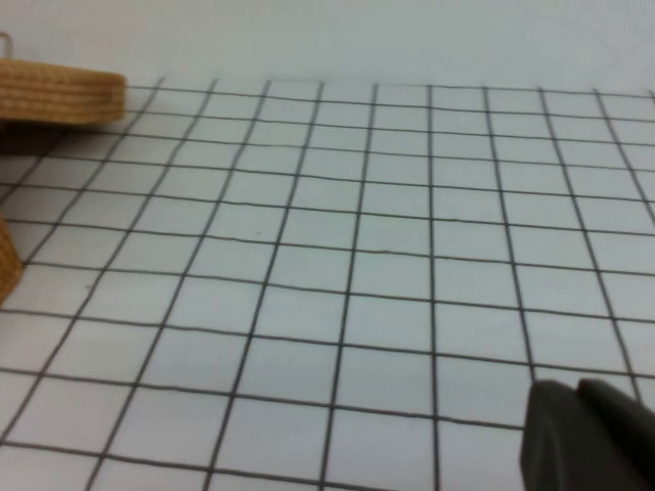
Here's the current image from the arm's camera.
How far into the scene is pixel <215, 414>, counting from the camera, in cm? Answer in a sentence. The distance from the camera to pixel <215, 414> is 26.5 centimetres.
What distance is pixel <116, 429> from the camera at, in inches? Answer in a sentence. From the lens, pixel <116, 429> is about 10.1 inches away.
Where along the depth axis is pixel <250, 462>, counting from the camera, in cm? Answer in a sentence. The camera is separated from pixel <250, 462> by 24.9 centimetres.
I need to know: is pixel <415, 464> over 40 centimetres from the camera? no
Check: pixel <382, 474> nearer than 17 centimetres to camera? no
